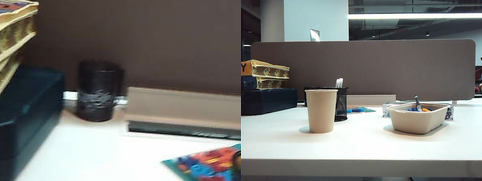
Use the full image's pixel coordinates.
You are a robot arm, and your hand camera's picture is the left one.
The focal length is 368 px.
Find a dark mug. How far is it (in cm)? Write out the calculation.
Location: (98, 90)
Opposite edges: (98, 122), (102, 60)
Apparent size = sqrt((102 - 98)^2 + (122 - 60)^2) = 62 px
Physical size: about 11.8 cm
Depth = focal length * physical size / apparent size = 368 * 11.8 / 62 = 70.0 cm
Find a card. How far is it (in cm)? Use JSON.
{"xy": [217, 169], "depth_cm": 53.8}
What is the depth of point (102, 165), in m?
0.534
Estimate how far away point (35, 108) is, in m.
0.501
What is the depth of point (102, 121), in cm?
68.8
